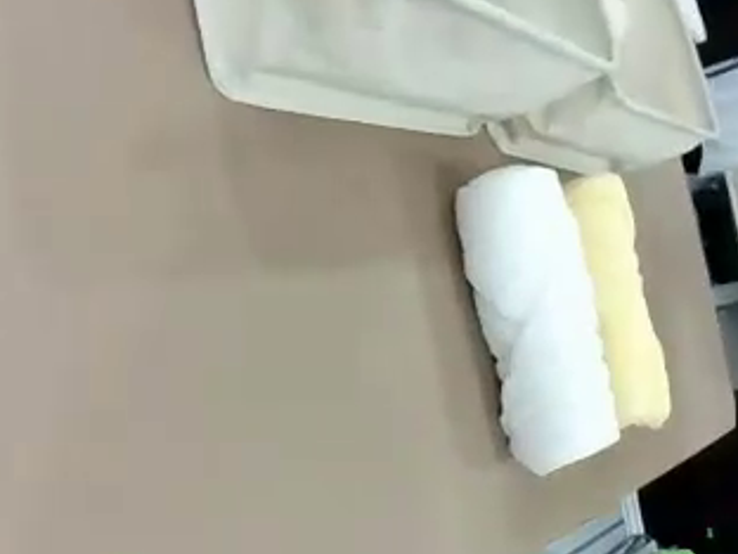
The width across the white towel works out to 8cm.
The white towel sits 57cm from the camera.
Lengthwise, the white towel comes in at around 20cm.
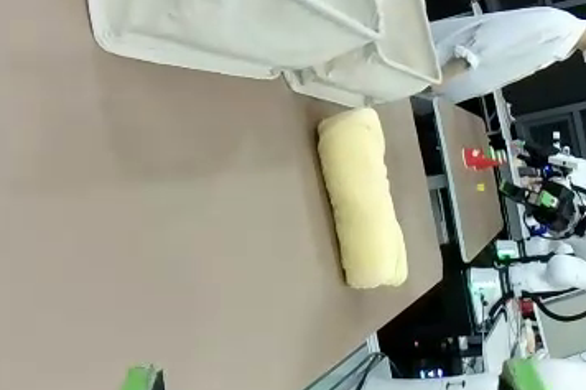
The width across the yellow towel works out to 7cm.
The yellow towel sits 69cm from the camera.
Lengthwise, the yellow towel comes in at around 21cm.
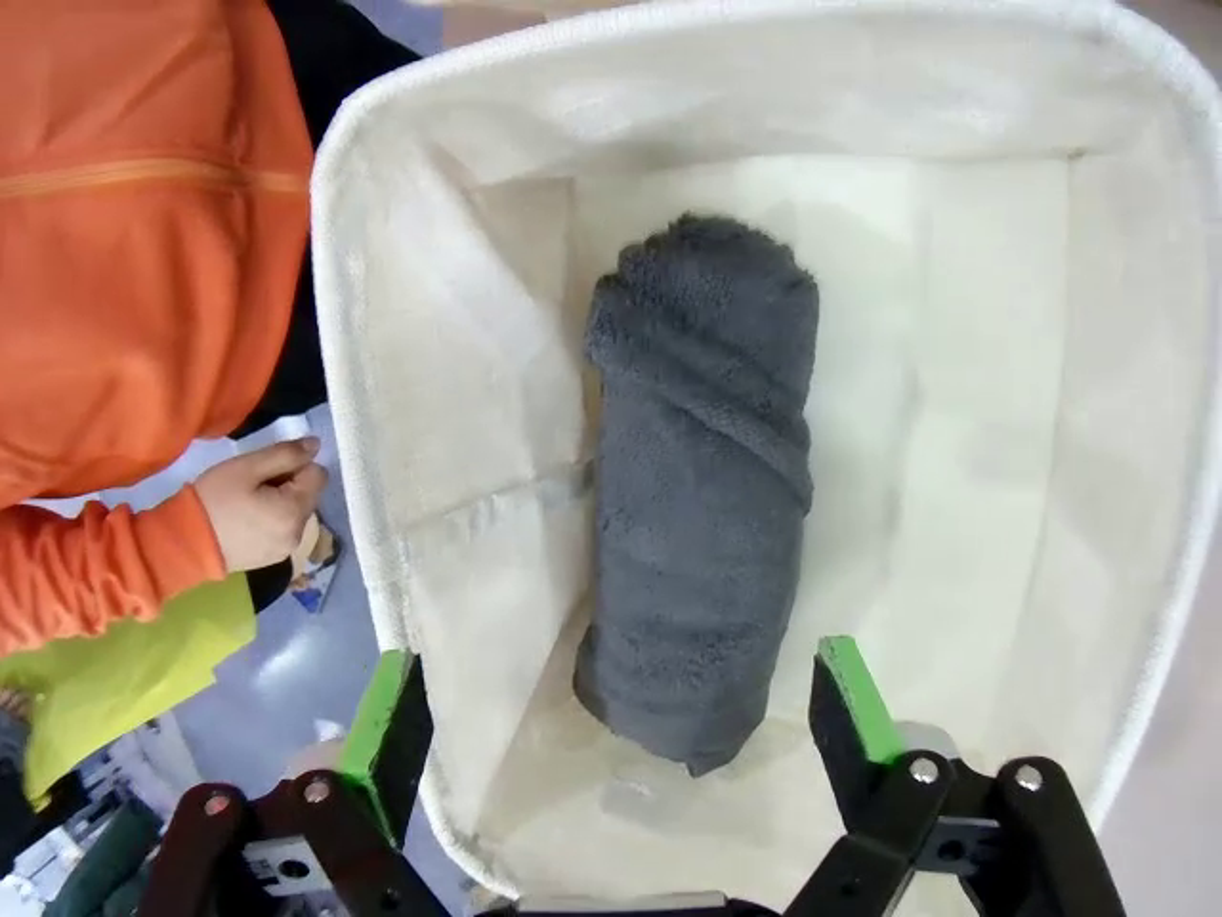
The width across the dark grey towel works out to 7cm.
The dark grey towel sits 21cm from the camera.
